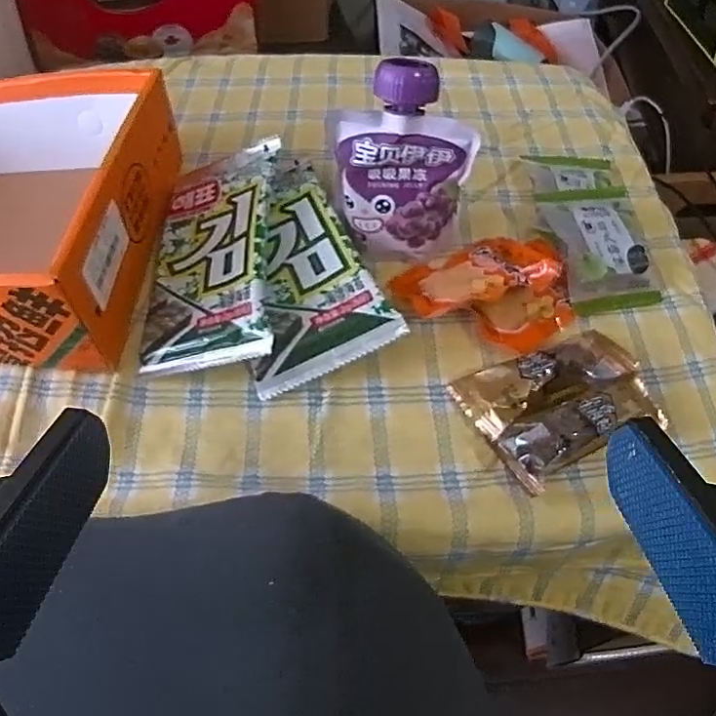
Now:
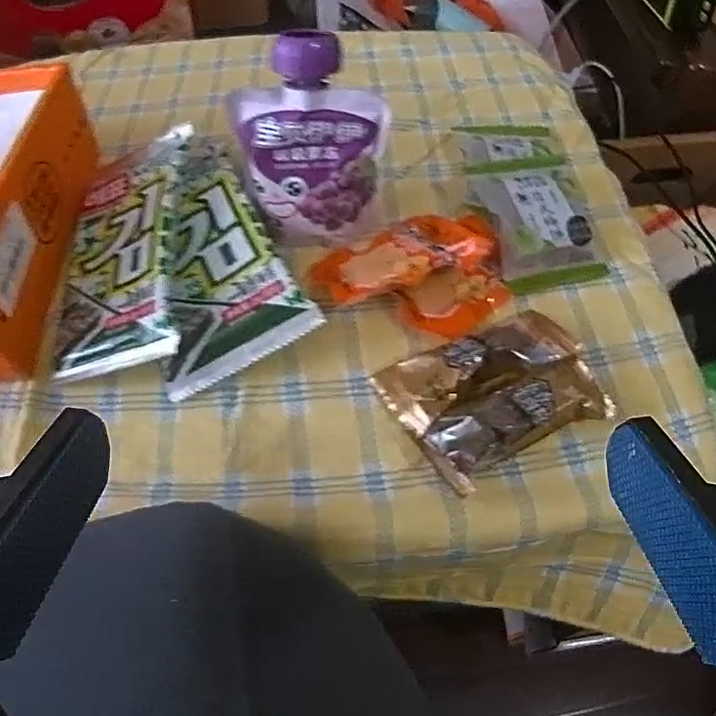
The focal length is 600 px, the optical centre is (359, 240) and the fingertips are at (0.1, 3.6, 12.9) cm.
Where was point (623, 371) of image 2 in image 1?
[674, 390]
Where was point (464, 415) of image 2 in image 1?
[536, 422]
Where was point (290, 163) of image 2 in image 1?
[381, 182]
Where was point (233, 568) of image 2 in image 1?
[327, 554]
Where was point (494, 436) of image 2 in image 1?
[561, 443]
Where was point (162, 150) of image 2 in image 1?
[251, 161]
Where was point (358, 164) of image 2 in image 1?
[444, 187]
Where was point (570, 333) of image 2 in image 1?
[628, 353]
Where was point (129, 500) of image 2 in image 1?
[219, 491]
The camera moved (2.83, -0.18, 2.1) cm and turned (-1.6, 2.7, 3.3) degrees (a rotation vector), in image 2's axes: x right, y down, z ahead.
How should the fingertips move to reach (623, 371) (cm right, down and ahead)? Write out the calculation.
In image 1: (674, 390)
Lens distortion: too large to triangulate
Estimated depth ≈ 26.9 cm
Right of the camera ≈ 13.0 cm
Down from the camera ≈ 6.4 cm
From the fingertips = (right, down, depth) - fingertips = (13.0, 6.4, 26.9) - (0.1, 3.6, 12.9) = (12.9, 2.8, 14.0) cm
Between the fingers? no
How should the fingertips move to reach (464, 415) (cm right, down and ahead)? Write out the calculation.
In image 1: (536, 422)
Lens distortion: too large to triangulate
Estimated depth ≈ 23.6 cm
Right of the camera ≈ 4.3 cm
Down from the camera ≈ 7.2 cm
From the fingertips = (right, down, depth) - fingertips = (4.3, 7.2, 23.6) - (0.1, 3.6, 12.9) = (4.2, 3.6, 10.7) cm
Between the fingers? no
